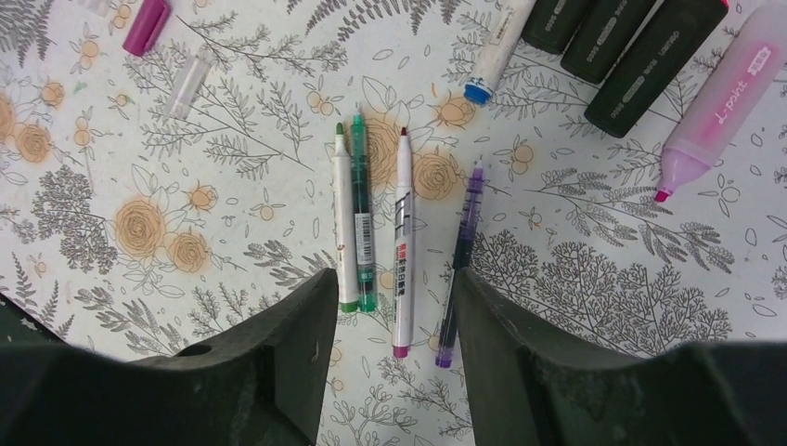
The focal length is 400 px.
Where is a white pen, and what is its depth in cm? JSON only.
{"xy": [403, 218], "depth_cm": 23.1}
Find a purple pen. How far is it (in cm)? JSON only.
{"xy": [470, 208], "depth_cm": 22.3}
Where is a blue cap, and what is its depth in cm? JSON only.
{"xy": [476, 95], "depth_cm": 21.7}
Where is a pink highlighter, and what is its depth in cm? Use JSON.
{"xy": [736, 85], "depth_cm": 19.1}
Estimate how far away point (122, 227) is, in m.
0.278
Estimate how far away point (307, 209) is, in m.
0.251
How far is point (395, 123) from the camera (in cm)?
23.7
